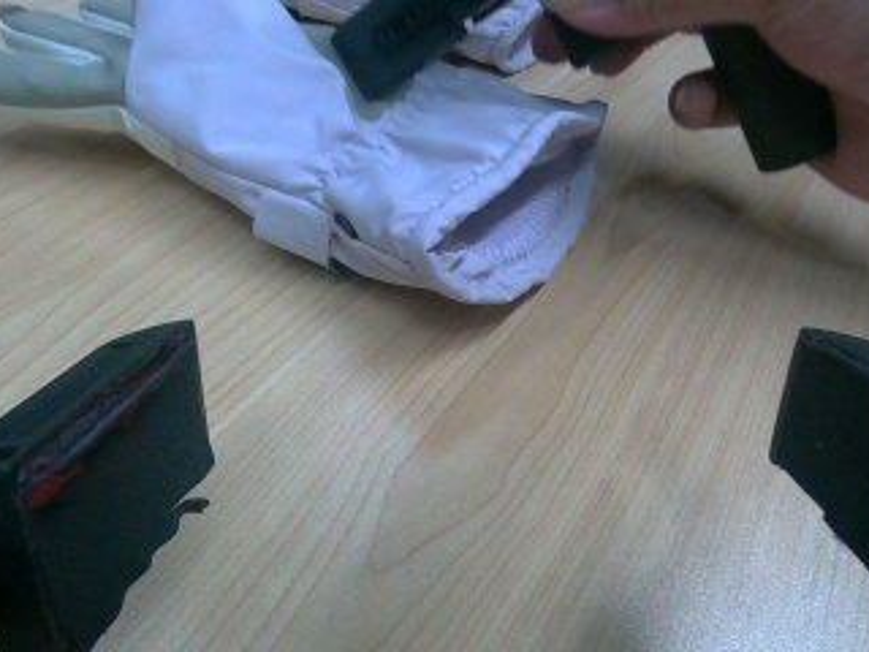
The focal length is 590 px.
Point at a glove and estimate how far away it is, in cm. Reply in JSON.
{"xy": [419, 188], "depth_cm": 16.0}
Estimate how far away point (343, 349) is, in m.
0.165
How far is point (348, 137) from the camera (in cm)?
17.8
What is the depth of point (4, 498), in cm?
5.5
